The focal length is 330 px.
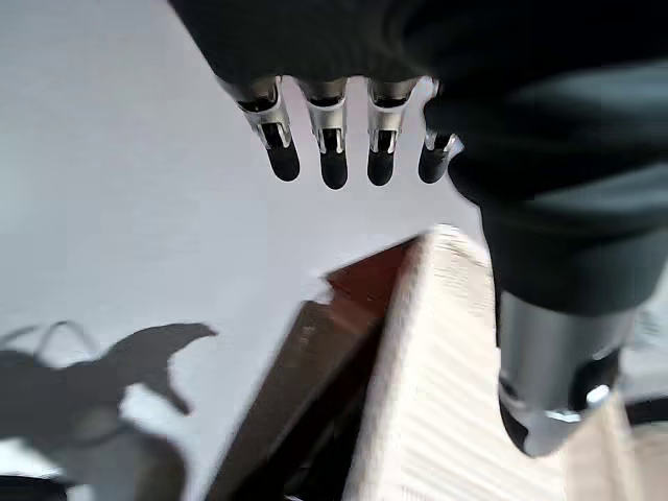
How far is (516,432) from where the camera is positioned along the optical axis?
0.102 m

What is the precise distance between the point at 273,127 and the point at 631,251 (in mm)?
129

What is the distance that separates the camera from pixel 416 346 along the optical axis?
244mm

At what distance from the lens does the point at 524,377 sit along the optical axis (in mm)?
83

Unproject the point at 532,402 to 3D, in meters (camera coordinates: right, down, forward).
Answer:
(0.050, 0.035, 0.086)

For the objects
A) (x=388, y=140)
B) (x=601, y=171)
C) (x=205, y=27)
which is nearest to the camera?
(x=601, y=171)

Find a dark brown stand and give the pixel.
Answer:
(304, 387)

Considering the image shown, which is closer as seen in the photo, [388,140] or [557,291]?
[557,291]

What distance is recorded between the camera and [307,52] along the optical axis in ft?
0.239

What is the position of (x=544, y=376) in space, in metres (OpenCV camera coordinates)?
(0.049, 0.026, 0.079)

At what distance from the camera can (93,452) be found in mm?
272

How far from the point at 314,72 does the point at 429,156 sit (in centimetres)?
9.7

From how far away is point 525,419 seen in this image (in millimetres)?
92

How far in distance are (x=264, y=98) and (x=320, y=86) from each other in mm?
23

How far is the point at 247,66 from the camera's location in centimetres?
8.0

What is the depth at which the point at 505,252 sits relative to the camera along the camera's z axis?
68mm

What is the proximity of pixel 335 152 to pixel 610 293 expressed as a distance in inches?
5.69

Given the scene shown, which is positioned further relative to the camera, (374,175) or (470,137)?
(374,175)
